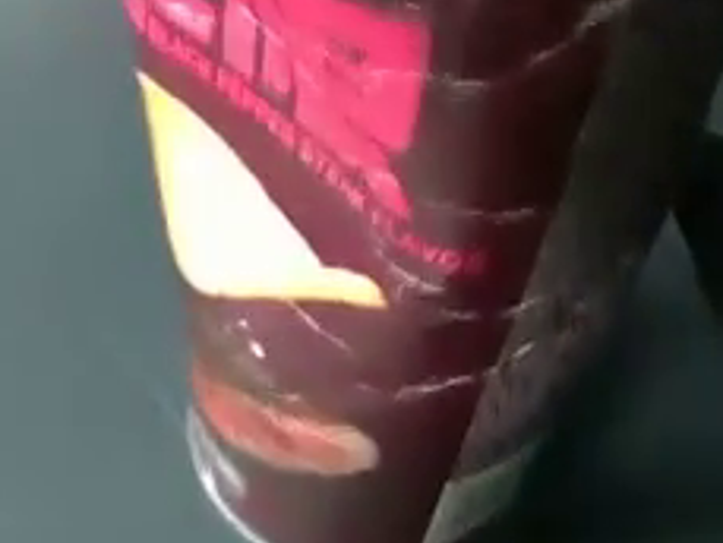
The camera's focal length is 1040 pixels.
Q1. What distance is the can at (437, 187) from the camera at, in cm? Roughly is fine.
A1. 10 centimeters.

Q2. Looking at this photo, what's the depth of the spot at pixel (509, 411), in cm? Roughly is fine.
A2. 14 centimeters.

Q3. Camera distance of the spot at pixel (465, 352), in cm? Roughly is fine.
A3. 12 centimeters.

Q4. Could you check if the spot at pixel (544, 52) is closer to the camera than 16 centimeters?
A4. Yes.

